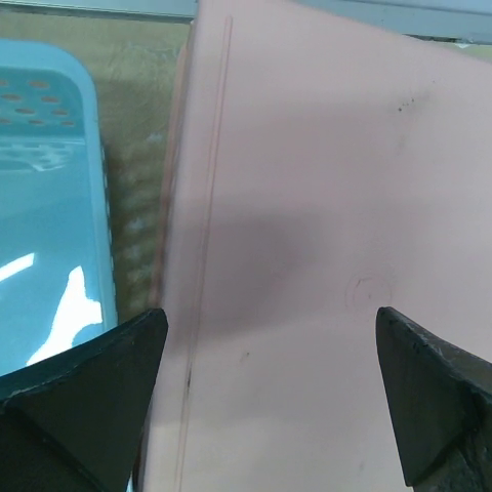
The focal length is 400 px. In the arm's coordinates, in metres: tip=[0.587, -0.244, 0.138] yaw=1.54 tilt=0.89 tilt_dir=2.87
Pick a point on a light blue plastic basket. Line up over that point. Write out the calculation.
Light blue plastic basket: at (35, 248)
Spot straight below the gripper: (254, 307)
Gap right in the picture ≈ -0.109 m
Gap up in the picture ≈ 0.028 m
Picture right, in the arm's axes = (cos(yaw), sin(yaw)) = (cos(1.54), sin(1.54)) = (0.031, 1.000)
Picture up, in the arm's axes = (-sin(yaw), cos(yaw)) = (-1.000, 0.031)
Move = gap right × picture right + gap up × picture up = -0.109 × (0.031, 1.000) + 0.028 × (-1.000, 0.031) = (-0.031, -0.108) m
New position = tip + move = (0.587, -0.244) + (-0.031, -0.108) = (0.556, -0.352) m
Length of the move = √((-0.031)² + (-0.108)²) = 0.112 m
Lined up before the move (within 0.02 m)? 0.112 ≥ 0.02, so no
